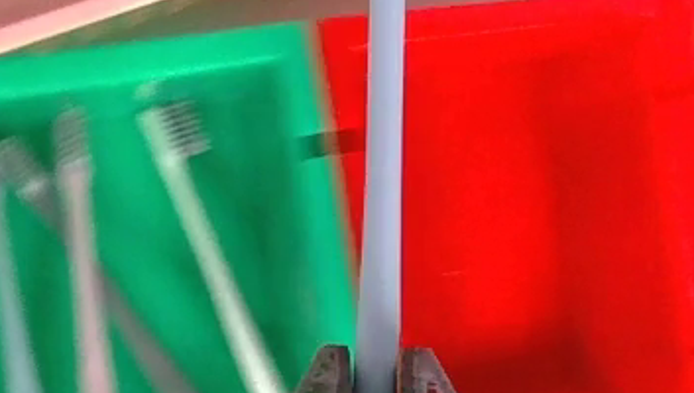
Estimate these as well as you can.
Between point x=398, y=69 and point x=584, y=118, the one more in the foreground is point x=398, y=69.
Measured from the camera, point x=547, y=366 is 343 mm away.
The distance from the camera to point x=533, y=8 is 261 mm.
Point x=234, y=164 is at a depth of 306 mm.
